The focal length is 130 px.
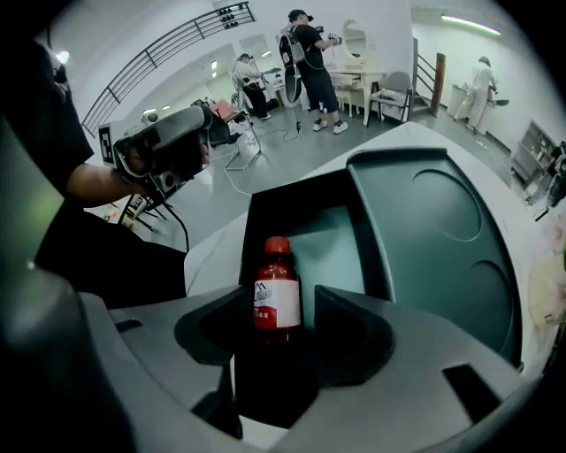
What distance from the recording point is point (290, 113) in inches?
97.21

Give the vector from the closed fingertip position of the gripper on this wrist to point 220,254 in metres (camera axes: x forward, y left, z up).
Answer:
(0.106, 0.101, 0.000)

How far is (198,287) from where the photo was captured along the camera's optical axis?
190mm

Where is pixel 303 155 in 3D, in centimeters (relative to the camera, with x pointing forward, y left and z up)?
(153.3, -23.8, 83.6)

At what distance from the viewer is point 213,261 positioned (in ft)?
0.685

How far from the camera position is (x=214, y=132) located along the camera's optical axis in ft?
4.312

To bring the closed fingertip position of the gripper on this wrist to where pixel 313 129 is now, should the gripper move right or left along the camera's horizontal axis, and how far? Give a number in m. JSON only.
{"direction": "right", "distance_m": 0.447}

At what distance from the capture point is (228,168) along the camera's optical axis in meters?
1.915

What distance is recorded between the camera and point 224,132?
135.5 cm

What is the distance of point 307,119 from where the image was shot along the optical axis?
6.763ft

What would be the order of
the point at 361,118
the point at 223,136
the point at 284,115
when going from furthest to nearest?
the point at 284,115
the point at 361,118
the point at 223,136

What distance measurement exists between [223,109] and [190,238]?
3.509 meters

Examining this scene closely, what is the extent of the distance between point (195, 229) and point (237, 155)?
138.9 centimetres

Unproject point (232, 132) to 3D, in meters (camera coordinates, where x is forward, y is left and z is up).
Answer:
(1.415, 0.650, 1.131)

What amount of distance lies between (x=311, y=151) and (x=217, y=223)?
1.413m

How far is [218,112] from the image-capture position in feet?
8.514

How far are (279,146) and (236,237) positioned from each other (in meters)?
1.960

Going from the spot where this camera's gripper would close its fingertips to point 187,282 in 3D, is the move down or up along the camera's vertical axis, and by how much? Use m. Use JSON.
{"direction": "down", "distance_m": 0.055}

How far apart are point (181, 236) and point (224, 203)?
0.769 meters

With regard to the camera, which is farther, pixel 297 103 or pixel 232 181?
pixel 297 103

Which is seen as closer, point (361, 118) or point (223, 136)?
point (223, 136)

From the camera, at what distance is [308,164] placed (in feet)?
4.666

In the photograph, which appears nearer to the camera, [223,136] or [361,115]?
[223,136]

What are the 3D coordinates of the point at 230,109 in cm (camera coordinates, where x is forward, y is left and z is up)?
(290.8, 150.4, 317.5)

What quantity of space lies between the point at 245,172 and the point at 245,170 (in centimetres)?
6.1

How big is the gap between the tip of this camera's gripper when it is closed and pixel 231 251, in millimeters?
130

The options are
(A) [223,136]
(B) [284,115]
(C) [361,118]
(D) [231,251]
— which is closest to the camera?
(D) [231,251]
